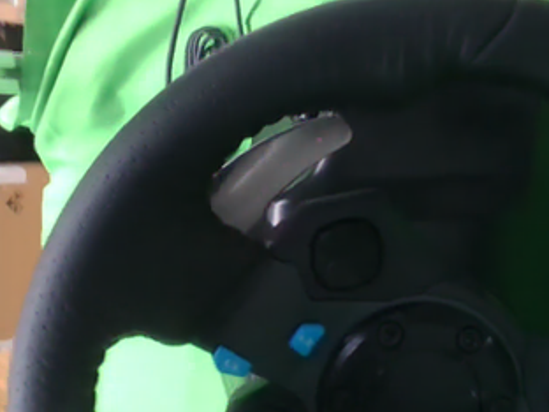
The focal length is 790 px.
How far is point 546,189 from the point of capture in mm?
358

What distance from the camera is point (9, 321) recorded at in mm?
1684

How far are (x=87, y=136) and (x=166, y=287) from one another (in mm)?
402

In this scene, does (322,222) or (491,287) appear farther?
(491,287)

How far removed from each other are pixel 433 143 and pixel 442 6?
0.265 feet

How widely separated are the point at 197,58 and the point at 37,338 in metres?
0.331

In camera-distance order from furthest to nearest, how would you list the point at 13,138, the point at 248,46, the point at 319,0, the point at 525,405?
the point at 13,138, the point at 319,0, the point at 525,405, the point at 248,46

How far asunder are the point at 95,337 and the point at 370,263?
94 mm

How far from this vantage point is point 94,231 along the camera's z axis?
239 mm

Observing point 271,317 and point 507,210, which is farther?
point 507,210

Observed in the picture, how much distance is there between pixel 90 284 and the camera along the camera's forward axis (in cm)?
24.2

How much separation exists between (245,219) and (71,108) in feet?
1.245

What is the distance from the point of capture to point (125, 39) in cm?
58.3

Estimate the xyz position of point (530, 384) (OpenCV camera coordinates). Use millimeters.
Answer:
(89, 62, 280)

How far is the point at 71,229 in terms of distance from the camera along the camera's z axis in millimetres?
240

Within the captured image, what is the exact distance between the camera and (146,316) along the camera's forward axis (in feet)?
0.830

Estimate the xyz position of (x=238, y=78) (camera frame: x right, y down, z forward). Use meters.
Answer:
(-0.011, -0.038, 0.241)

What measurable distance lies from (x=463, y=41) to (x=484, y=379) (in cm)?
11.5

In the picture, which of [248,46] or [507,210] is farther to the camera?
[507,210]

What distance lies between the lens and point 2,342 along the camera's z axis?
168.0cm

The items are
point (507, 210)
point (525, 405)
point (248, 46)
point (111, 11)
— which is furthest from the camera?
point (111, 11)

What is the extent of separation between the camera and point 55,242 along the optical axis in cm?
24.3

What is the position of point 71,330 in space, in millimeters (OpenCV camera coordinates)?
(-63, 38, 243)
